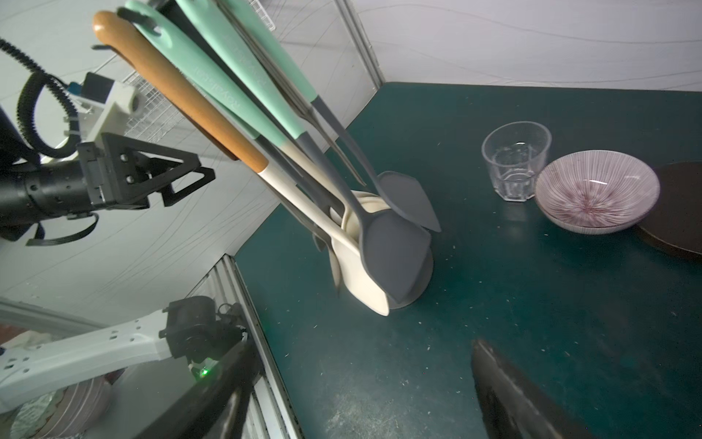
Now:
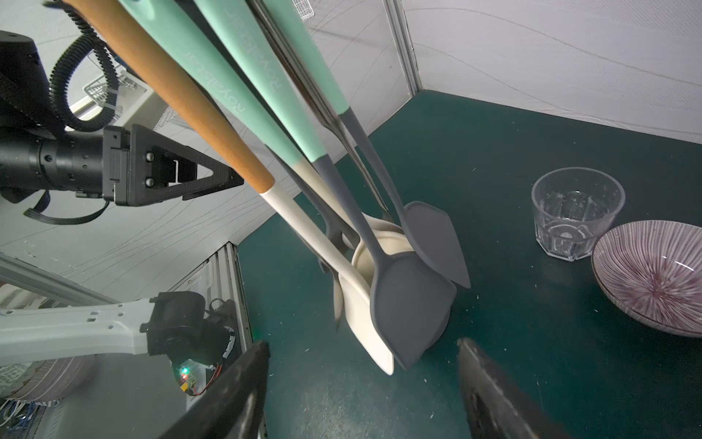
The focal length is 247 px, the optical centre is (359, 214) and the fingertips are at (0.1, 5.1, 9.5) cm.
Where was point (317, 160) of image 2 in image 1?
[300, 138]
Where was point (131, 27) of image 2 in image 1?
[154, 55]
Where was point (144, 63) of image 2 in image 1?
[164, 79]
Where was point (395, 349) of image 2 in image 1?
[386, 288]
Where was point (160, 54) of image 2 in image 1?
[173, 75]
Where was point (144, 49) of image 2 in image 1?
[164, 69]
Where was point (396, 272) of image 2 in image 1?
[378, 226]
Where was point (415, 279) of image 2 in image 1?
[395, 230]
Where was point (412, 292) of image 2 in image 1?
[392, 242]
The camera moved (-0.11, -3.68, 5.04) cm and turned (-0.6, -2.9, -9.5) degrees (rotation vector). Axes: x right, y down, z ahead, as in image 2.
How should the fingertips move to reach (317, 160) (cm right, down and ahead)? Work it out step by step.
Same point in image 1: (300, 138)
Lens distortion: small, but non-square pixels can throw off triangulation
Depth by eye ≈ 15.0 cm
Right of the camera ≈ -2.6 cm
Down from the camera ≈ -3.0 cm
Offset = (right, down, depth) - fingertips = (-2.6, -3.0, 15.0) - (0.1, 5.1, 9.5) = (-2.7, -8.1, 5.5) cm
Between the fingers? no
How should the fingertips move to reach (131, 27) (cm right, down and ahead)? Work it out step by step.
Same point in image 1: (154, 55)
Lens distortion: small
With the camera's turn undone = (154, 55) rotated by (0.6, 2.9, 9.5) degrees = (201, 27)
Parallax in x = 201 - 131 = 70 px
Pixels from centre = 201 - 359 = -158 px
Depth = (focal length * move right - pixels from centre * move ahead) / parallax = (247 * (-0.11) - (-158) * 5.04) / 70 = (-27.17 - (-796.32)) / 70 = 769.15 / 70 = 11.0 cm
Right of the camera ≈ -10.2 cm
Down from the camera ≈ -7.7 cm
Offset = (right, down, depth) - fingertips = (-10.2, -7.7, 11.0) - (0.1, 5.1, 9.5) = (-10.3, -12.8, 1.5) cm
Between the fingers? no
